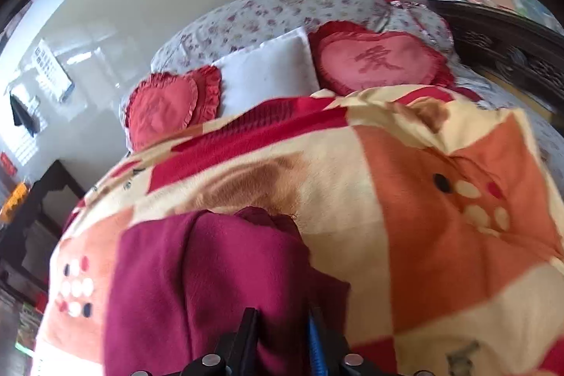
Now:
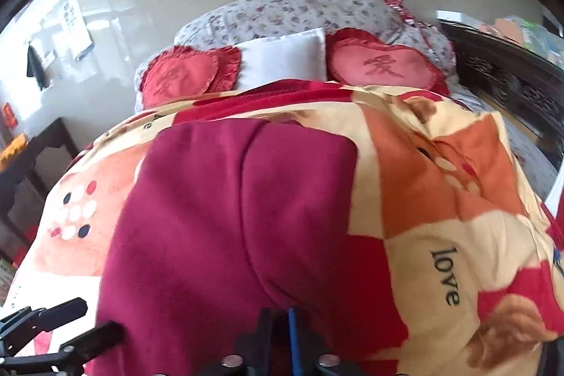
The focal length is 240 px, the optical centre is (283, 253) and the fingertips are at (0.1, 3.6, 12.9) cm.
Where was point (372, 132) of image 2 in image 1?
[374, 175]
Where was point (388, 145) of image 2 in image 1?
[396, 195]
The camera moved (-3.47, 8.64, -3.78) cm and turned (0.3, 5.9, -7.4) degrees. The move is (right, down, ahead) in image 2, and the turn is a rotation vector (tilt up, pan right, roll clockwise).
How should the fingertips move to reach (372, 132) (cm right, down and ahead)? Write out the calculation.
Match in image 1: (374, 175)
Lens distortion: too large to triangulate
Depth ~ 24.2 cm
Right of the camera ~ 10.4 cm
Down from the camera ~ -14.2 cm
From the fingertips = (right, down, depth) - fingertips = (10.4, -14.2, 24.2) - (0.1, 3.6, 12.9) = (10.3, -17.8, 11.3) cm
Between the fingers? no
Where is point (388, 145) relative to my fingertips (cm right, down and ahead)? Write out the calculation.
Match in image 1: (396, 195)
Lens distortion: too large to triangulate
Depth ~ 23.1 cm
Right of the camera ~ 11.8 cm
Down from the camera ~ -12.1 cm
From the fingertips = (right, down, depth) - fingertips = (11.8, -12.1, 23.1) - (0.1, 3.6, 12.9) = (11.7, -15.7, 10.2) cm
Between the fingers? no
